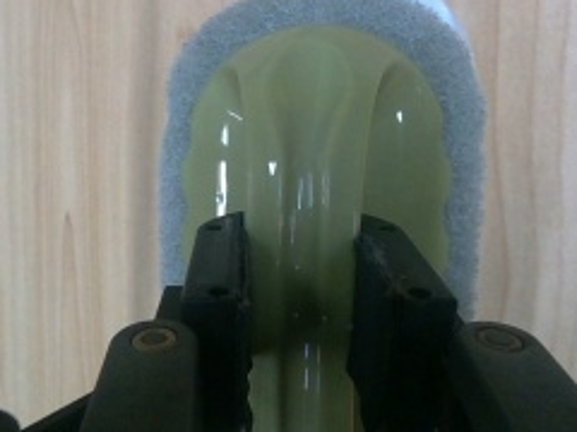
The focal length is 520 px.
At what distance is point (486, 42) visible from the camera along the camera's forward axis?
0.153 m

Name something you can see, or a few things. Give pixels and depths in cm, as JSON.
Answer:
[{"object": "yellow-green sponge brush", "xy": [320, 145], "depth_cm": 9.6}]

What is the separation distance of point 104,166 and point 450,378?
0.566 ft

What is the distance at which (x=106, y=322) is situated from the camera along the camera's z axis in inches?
8.58

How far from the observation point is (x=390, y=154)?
11.3cm

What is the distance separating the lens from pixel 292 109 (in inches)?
3.82

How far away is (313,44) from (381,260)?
42mm

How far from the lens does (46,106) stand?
21.9 centimetres

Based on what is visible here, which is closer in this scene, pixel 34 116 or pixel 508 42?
pixel 508 42

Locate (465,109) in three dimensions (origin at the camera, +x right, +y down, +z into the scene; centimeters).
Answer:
(4.0, -2.4, 12.4)

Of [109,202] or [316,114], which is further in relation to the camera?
[109,202]

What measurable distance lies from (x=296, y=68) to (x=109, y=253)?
0.144 meters

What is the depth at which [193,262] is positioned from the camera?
85mm

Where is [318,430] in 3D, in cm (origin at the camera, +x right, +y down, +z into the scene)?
(0.5, 4.0, 9.6)

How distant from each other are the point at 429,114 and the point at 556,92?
0.051 meters

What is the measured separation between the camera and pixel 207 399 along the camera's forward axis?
7.8cm

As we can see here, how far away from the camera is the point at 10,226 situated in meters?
0.236

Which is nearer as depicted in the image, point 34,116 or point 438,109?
point 438,109
